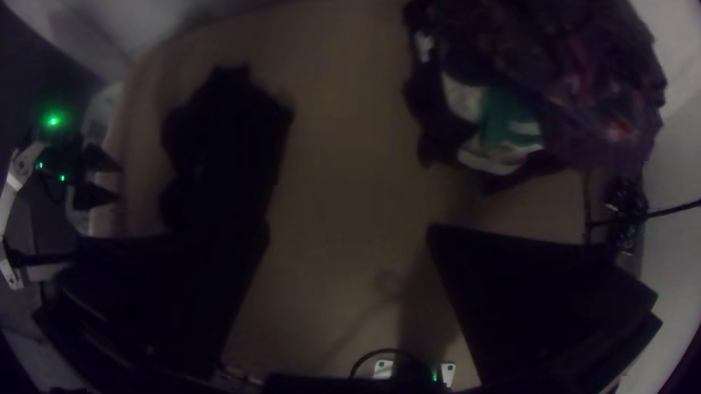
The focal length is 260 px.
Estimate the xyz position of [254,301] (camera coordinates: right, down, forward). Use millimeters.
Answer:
(-151, 172, 368)

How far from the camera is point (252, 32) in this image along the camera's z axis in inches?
17.79

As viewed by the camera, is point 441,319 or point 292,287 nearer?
point 441,319

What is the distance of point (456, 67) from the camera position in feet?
0.668

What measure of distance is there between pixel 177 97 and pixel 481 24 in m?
0.621

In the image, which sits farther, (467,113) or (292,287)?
(292,287)

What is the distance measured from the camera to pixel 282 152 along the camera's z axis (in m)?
0.391

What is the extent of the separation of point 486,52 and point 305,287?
1.186 feet

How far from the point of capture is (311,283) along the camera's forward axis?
354mm

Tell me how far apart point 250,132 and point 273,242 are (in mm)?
189

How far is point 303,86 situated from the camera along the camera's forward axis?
0.401 metres

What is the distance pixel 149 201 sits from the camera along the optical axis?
1.472 ft

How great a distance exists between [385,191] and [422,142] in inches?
3.47

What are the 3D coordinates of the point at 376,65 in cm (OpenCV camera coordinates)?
(4.3, -21.4, 37.8)

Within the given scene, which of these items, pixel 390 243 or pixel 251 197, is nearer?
pixel 390 243

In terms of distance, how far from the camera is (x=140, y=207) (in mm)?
455

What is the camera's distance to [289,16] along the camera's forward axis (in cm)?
43.6
